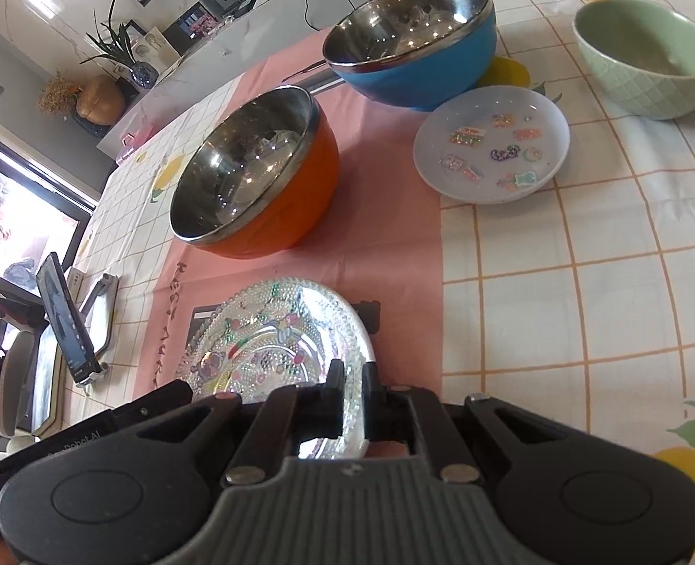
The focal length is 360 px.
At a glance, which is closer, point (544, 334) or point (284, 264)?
point (544, 334)

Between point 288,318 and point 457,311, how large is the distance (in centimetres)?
8.7

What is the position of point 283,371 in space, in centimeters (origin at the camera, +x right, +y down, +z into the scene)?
(-3.3, 4.6, 18.3)

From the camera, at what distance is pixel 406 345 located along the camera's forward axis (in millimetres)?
176

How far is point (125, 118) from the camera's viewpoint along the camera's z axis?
1.675m

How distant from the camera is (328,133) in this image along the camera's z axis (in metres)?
0.199

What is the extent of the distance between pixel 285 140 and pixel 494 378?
19.1cm

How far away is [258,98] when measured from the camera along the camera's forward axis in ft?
0.754

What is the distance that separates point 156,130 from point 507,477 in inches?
85.60

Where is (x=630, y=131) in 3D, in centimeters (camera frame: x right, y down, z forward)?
(16.3, -8.8, 15.0)

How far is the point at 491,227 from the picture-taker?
177 mm

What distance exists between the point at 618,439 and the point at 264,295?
0.633 feet

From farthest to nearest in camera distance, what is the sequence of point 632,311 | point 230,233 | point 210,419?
point 230,233
point 632,311
point 210,419

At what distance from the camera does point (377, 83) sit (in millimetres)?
196

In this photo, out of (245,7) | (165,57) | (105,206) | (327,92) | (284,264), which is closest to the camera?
(284,264)

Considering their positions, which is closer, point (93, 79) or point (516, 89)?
point (516, 89)

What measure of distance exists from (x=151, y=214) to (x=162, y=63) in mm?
1701

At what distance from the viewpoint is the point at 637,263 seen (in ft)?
0.423

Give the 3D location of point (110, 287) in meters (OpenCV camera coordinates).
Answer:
(-0.304, 0.007, 0.397)

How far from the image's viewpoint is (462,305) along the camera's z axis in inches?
6.67

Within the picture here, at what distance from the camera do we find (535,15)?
22.3cm

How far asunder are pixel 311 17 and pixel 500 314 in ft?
4.882

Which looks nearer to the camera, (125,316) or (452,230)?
(452,230)
